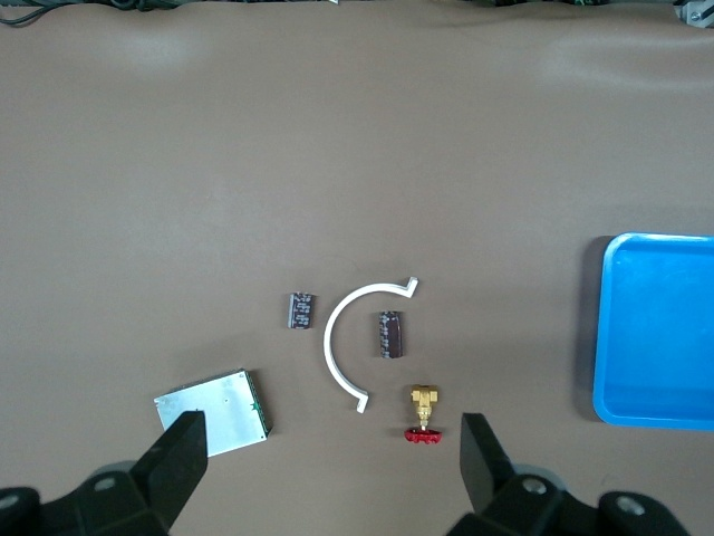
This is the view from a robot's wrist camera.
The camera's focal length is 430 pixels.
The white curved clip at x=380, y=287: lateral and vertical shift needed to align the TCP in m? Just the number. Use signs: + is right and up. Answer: +0.04, +0.00
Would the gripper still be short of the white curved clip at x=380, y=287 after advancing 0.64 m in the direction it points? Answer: No
